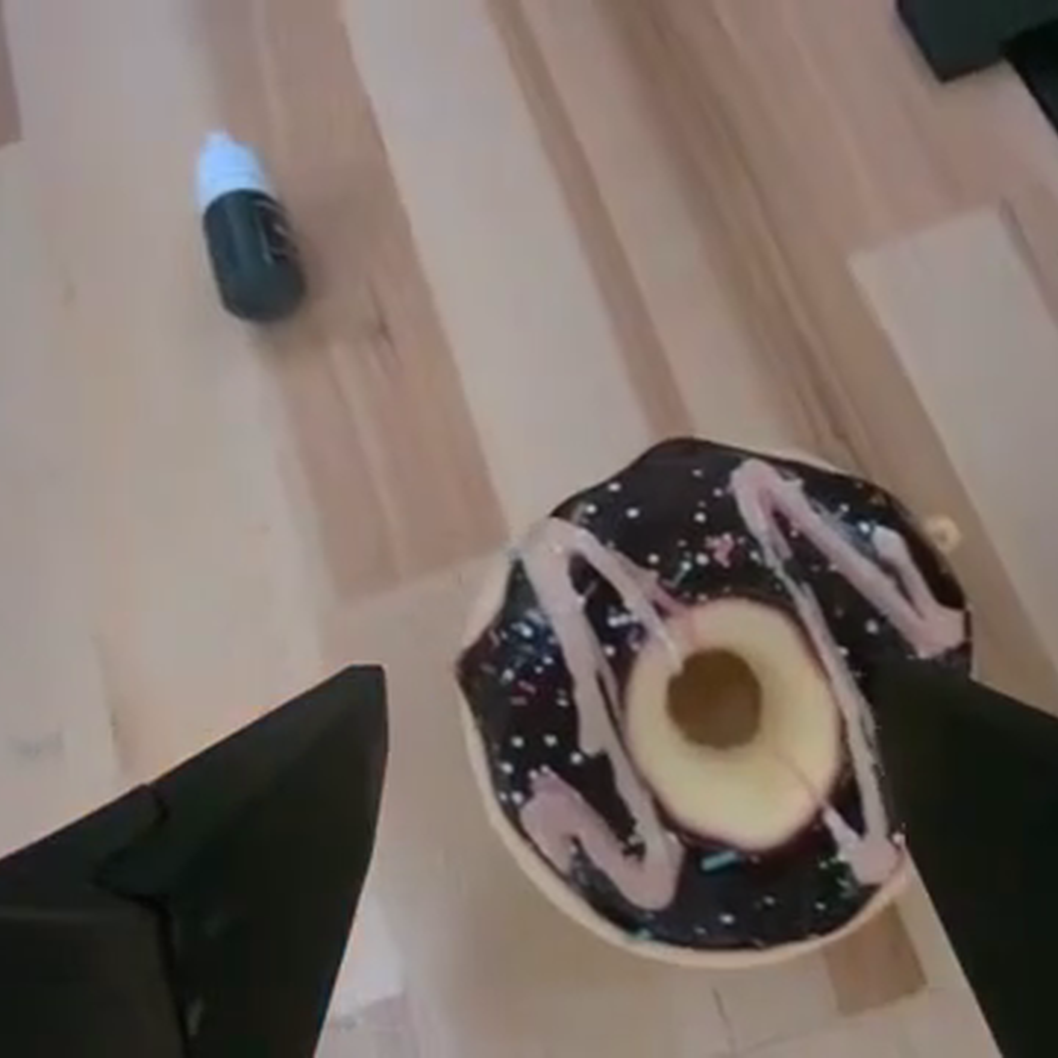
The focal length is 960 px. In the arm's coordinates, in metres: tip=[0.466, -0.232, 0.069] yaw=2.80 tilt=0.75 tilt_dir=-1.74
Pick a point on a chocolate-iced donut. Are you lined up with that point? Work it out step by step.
Chocolate-iced donut: pixel (706, 706)
Where the gripper would land if lowered vertically: (664, 752)
Error right in the image: about 0.007 m
Error up in the image: about 0.007 m
Image right, in the arm's axes = (cos(yaw), sin(yaw)) = (cos(2.80), sin(2.80)) = (-0.942, 0.335)
Image up, in the arm's axes = (-sin(yaw), cos(yaw)) = (-0.335, -0.942)
Move = error right * image right + error up * image up = 0.007 * (-0.942, 0.335) + 0.007 * (-0.335, -0.942) = (-0.009, -0.004) m
Goal = tip + move = (0.466, -0.232) + (-0.009, -0.004) = (0.457, -0.236) m
Distance to move = sqrt((-0.009)^2 + (-0.004)^2) = 0.010 m
Lined up (within 0.02 m)? 0.010 < 0.02, so yes
